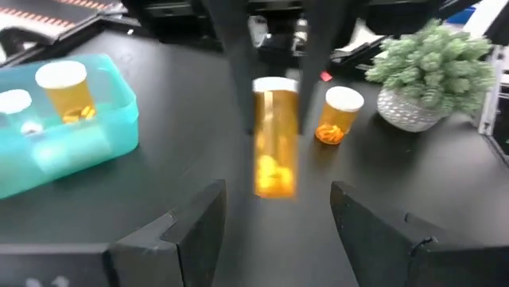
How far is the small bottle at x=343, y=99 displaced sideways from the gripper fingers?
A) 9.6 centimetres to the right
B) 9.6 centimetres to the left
A
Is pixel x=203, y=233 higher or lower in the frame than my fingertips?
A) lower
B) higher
A
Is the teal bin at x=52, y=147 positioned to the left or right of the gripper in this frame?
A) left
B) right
A
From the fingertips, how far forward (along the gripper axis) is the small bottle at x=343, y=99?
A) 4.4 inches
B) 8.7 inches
B
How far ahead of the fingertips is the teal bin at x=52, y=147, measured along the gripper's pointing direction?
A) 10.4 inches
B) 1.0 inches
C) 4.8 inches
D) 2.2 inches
C
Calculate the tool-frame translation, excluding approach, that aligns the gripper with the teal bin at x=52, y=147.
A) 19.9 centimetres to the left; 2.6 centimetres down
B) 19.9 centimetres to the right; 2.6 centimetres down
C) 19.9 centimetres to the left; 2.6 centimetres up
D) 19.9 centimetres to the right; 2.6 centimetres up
A
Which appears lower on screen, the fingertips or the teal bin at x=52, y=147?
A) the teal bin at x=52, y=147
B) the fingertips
B
